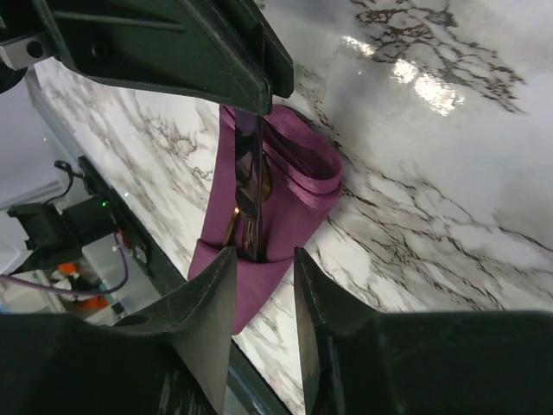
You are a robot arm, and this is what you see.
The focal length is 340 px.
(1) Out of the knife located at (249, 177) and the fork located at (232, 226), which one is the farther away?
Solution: The fork.
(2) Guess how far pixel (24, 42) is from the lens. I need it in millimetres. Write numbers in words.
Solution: One hundred twenty-two millimetres.
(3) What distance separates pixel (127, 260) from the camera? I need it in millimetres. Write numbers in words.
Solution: Six hundred eighteen millimetres.
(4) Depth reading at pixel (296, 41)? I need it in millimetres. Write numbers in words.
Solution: One hundred sixty-three millimetres.
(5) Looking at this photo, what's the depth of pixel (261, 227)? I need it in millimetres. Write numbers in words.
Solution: Two hundred sixteen millimetres.
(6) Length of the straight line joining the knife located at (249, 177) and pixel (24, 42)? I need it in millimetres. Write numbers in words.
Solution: One hundred millimetres.
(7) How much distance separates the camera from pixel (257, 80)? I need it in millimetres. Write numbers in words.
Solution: One hundred eight millimetres.
